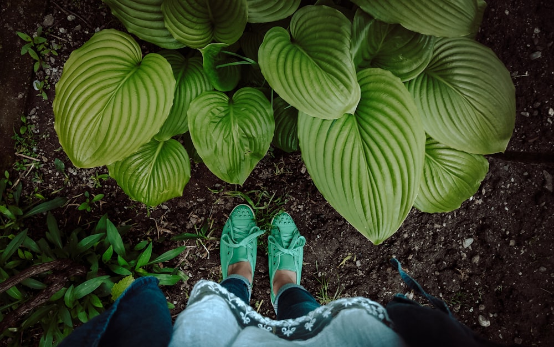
* **camera depth of the heart-shaped leaf at (368, 155):** 757 mm
* **the small green weed at (39, 56) distance to camera:** 1059 mm
* **depth at the dark blue jeans:** 972 mm
* **nearer to lens (the teal sneaker at (285, 247) / pixel (148, 111)):** Pixel (148, 111)
* **estimated depth of pixel (179, 254):** 1129 mm
* **estimated depth of pixel (497, 35):** 1076 mm
